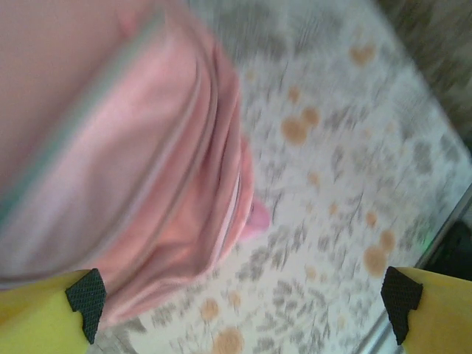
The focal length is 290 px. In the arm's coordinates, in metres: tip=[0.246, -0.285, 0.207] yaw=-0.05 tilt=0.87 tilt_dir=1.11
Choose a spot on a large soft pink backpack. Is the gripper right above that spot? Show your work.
Large soft pink backpack: at (147, 162)
Where the gripper would land: (170, 278)
Error right in the image ≈ -0.024 m
Error up in the image ≈ 0.074 m
Image right, in the arm's axes = (cos(yaw), sin(yaw)) = (cos(-0.05), sin(-0.05)) = (0.999, -0.050)
Image up, in the arm's axes = (-sin(yaw), cos(yaw)) = (0.050, 0.999)
Move = error right × image right + error up × image up = -0.024 × (0.999, -0.050) + 0.074 × (0.050, 0.999) = (-0.020, 0.075) m
Goal = tip + move = (0.246, -0.285) + (-0.020, 0.075) = (0.226, -0.210) m
Distance to move = √((-0.020)² + 0.075²) = 0.078 m
Lined up (within 0.02 m)? 0.078 ≥ 0.02, so no
